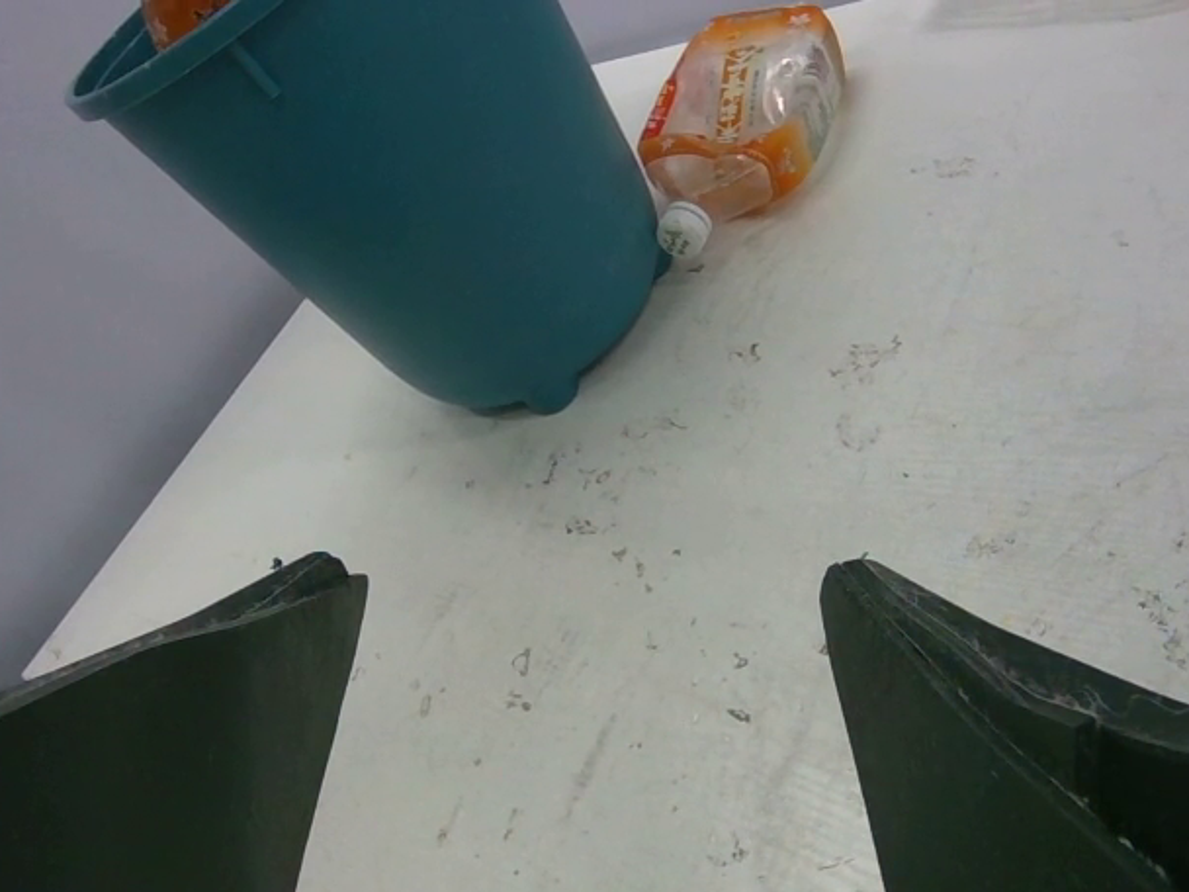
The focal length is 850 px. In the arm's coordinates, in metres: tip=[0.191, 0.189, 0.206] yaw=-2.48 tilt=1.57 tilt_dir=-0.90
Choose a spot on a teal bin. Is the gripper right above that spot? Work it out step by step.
Teal bin: at (390, 135)
Where the gripper would land: (893, 862)
Offset right in the image ≈ -0.117 m
Offset up in the image ≈ 0.276 m
Image right, in the arm's axes = (cos(yaw), sin(yaw)) = (cos(-2.48), sin(-2.48)) = (-0.789, -0.614)
Image up, in the arm's axes = (-sin(yaw), cos(yaw)) = (0.614, -0.789)
Move = offset right × image right + offset up × image up = -0.117 × (-0.789, -0.614) + 0.276 × (0.614, -0.789) = (0.262, -0.146) m
Target = tip + move = (0.191, 0.189) + (0.262, -0.146) = (0.453, 0.043) m
Distance to move = √(0.262² + (-0.146)²) = 0.300 m
Lined up (within 0.02 m)? 0.300 ≥ 0.02, so no
